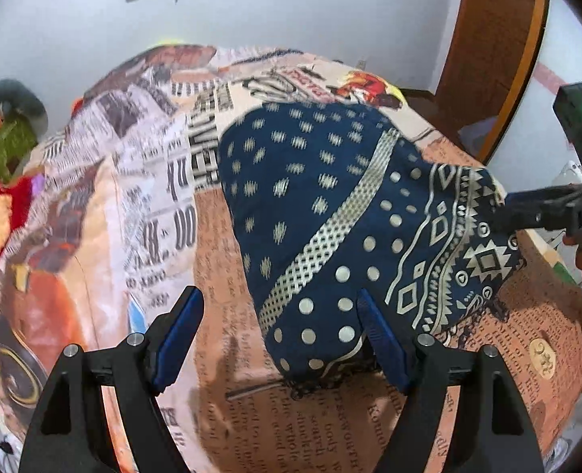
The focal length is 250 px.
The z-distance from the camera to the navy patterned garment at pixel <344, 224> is 150 millimetres.
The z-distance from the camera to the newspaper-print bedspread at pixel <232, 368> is 167 millimetres.
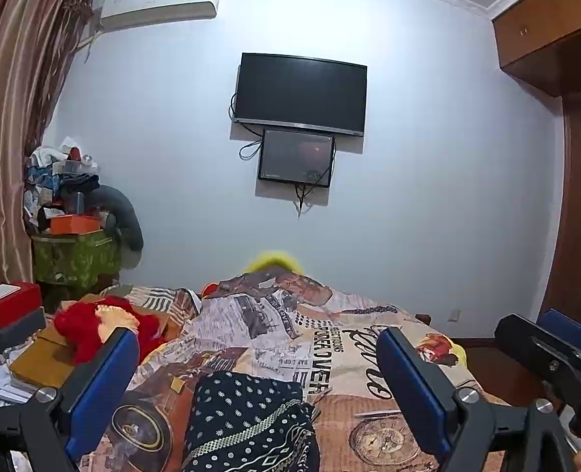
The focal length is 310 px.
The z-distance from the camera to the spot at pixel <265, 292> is 970 millimetres.
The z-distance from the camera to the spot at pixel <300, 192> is 1734 millimetres.
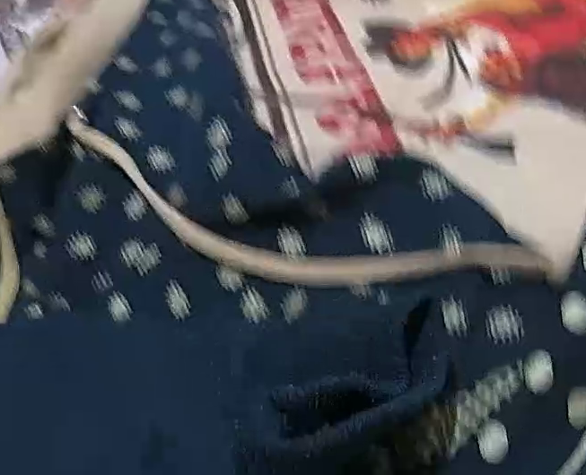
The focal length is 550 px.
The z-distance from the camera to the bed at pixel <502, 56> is 284 millimetres.
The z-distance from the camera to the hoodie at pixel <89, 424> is 176 millimetres.
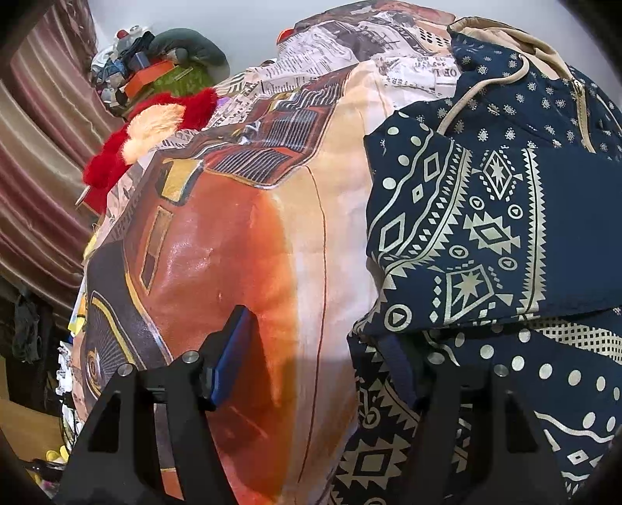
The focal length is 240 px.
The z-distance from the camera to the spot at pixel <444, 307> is 87 millimetres.
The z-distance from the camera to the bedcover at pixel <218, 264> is 120 millimetres.
